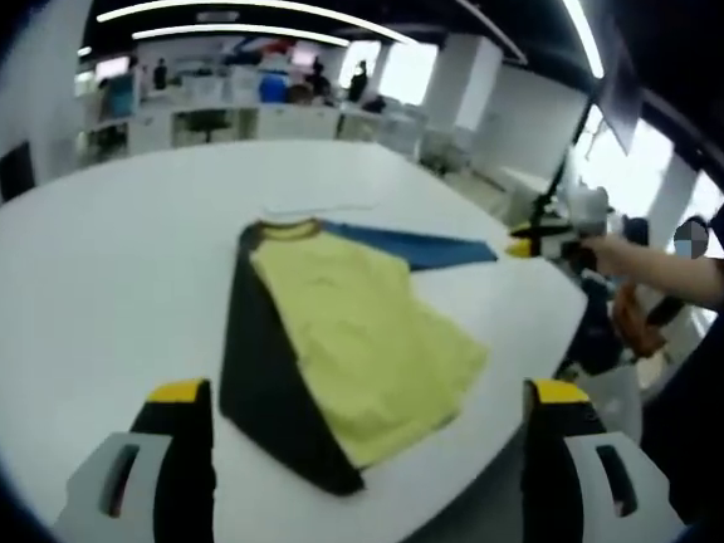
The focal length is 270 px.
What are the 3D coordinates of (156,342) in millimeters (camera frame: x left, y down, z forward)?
(260, 90, 256)

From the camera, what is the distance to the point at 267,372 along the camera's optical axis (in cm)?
25.6

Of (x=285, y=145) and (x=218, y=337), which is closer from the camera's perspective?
(x=218, y=337)

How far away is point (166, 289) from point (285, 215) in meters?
0.30

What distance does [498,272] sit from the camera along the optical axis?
0.58 meters

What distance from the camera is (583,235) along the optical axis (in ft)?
1.00

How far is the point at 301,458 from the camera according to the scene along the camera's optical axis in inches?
7.94

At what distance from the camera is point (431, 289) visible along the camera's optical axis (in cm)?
47.5

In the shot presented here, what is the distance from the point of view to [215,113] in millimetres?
2299

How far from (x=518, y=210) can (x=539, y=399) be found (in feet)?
8.10

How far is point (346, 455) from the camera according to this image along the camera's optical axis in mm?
205

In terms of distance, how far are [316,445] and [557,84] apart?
17.896 ft

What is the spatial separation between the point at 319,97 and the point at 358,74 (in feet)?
6.95

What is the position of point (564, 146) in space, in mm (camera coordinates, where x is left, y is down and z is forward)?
(-3401, -2104, 3152)

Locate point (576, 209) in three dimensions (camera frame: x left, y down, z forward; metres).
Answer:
(-0.322, -0.094, 0.299)

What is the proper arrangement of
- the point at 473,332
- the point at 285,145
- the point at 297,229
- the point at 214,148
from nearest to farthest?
the point at 473,332
the point at 297,229
the point at 214,148
the point at 285,145

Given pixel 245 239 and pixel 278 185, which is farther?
pixel 278 185

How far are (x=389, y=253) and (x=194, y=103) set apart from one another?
221.0 cm

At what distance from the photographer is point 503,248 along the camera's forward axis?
2.274 feet

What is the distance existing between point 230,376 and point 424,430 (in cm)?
22.9

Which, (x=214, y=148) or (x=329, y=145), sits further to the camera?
(x=329, y=145)

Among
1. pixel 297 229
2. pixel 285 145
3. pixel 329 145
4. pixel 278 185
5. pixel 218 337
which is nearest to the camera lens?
pixel 218 337

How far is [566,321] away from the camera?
50.2cm
